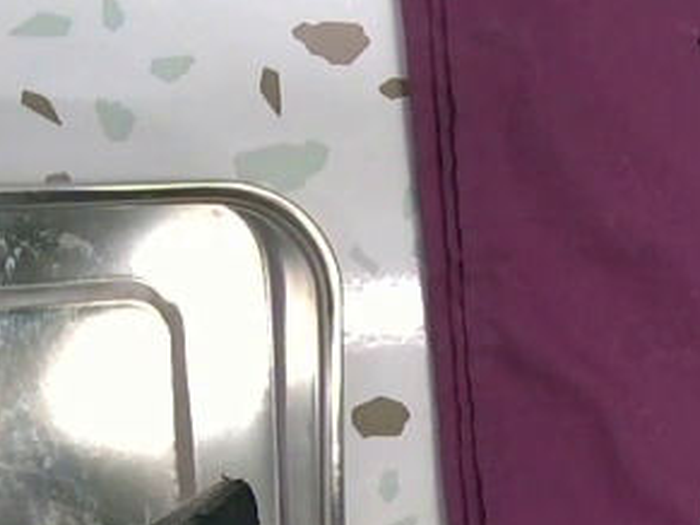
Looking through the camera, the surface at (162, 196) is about two hundred twenty-six millimetres away.
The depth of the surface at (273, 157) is two hundred seventy-two millimetres.
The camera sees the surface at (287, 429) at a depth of two hundred eighty-eight millimetres.
